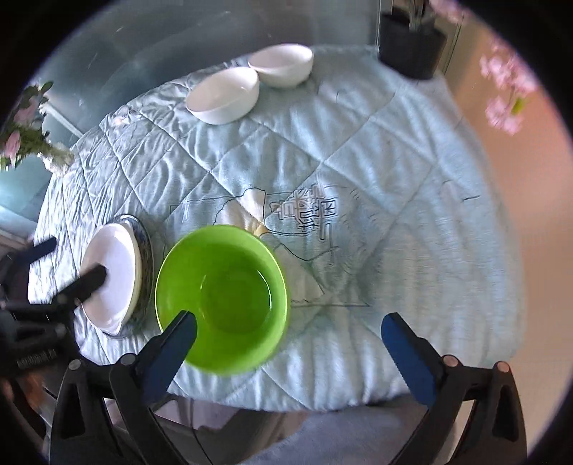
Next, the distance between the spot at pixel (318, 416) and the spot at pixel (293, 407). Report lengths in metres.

0.029 metres

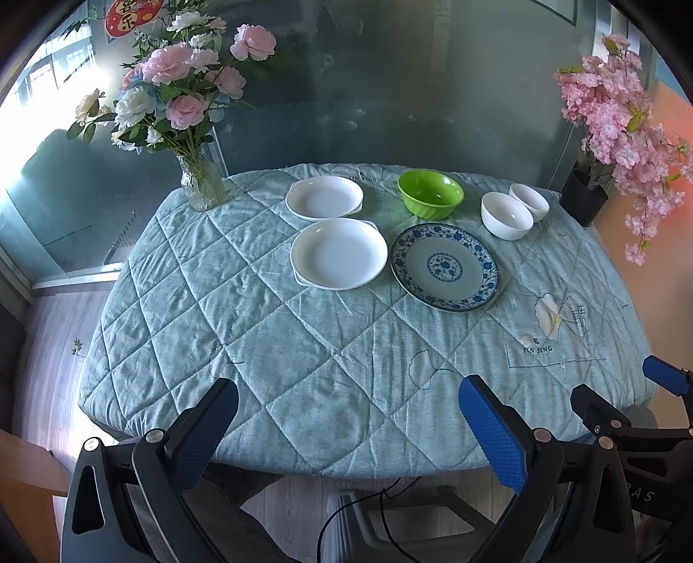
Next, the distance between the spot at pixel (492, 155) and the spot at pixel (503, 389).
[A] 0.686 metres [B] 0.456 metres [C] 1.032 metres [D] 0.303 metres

A

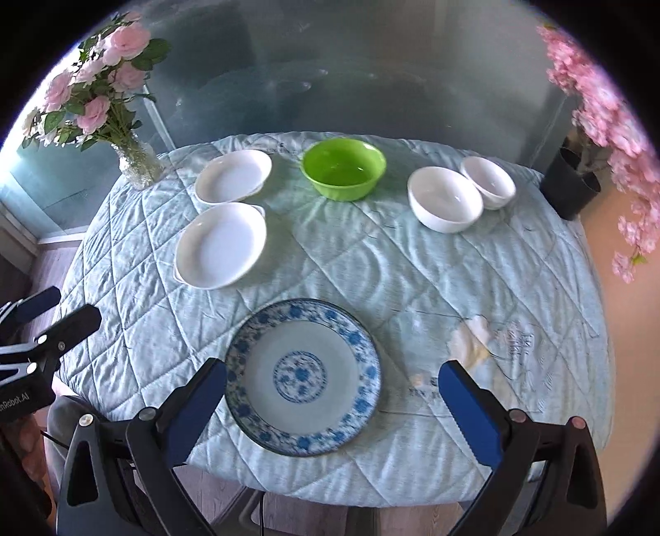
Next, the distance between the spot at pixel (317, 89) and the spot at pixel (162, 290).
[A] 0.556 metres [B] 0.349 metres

A

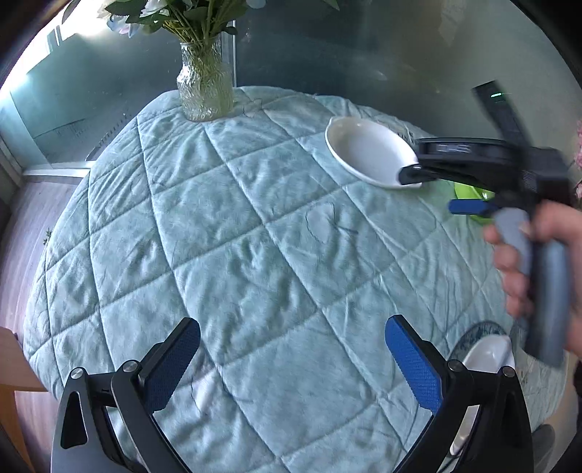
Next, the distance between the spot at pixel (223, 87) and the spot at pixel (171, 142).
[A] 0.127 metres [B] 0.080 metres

A

